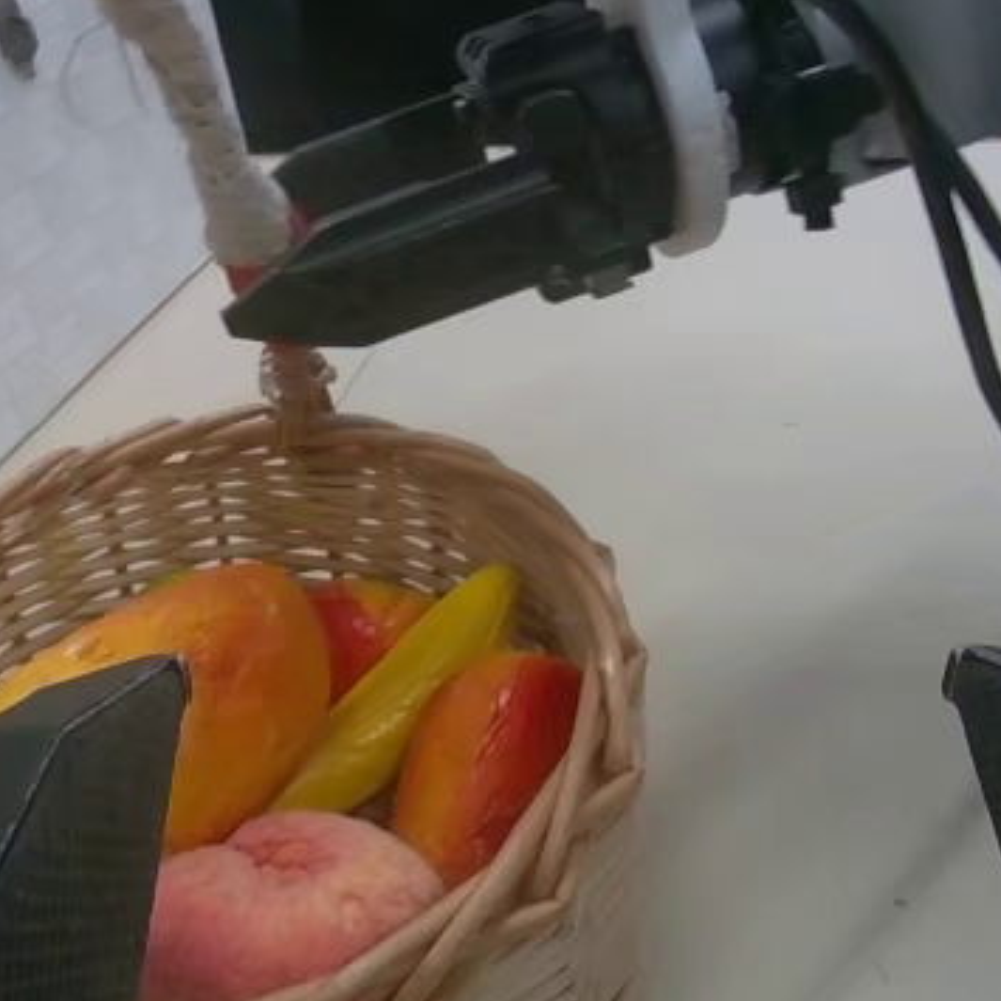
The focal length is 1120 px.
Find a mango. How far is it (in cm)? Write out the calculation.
Location: (494, 728)
Edges: (416, 847), (546, 655)
Span in the image = √((546 - 416)² + (847 - 655)²) = 232 px
True span ≈ 5.1 cm
Distance = focal length × true span / span in the image = 1120 × 5.1 / 232 = 24.6 cm
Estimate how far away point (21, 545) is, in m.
0.324
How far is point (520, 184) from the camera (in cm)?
21.3
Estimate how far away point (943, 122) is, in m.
0.237
